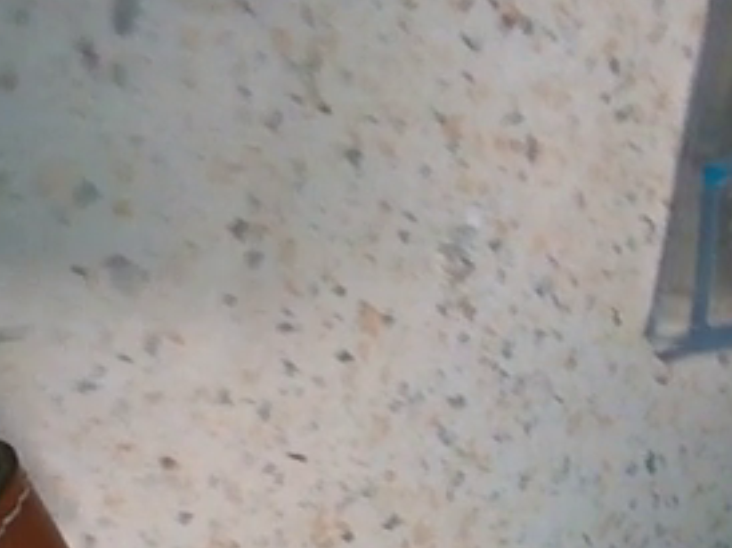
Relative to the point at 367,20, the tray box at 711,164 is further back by 5.7cm.
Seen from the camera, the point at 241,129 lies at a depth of 12.6cm.
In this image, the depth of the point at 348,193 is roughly 13.9cm.
